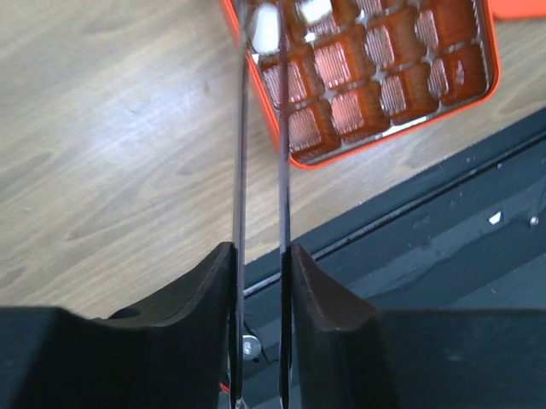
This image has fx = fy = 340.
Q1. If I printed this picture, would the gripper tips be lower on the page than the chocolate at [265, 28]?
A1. yes

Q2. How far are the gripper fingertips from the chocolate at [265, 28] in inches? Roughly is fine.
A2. 8 inches

